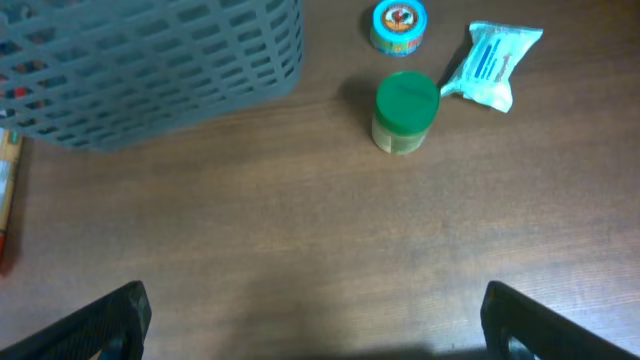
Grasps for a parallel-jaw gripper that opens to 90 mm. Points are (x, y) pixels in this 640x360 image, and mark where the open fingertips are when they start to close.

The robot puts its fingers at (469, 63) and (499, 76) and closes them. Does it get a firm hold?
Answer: No

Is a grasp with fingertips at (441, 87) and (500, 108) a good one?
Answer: No

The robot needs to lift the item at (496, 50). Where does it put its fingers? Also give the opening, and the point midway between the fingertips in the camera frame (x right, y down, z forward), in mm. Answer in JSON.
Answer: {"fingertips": [[455, 57], [518, 78]], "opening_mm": 83, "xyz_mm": [223, -146, 424]}

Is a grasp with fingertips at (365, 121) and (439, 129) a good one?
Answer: Yes

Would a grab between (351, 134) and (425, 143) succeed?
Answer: No

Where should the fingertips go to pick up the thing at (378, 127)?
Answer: [[366, 103], [442, 122]]

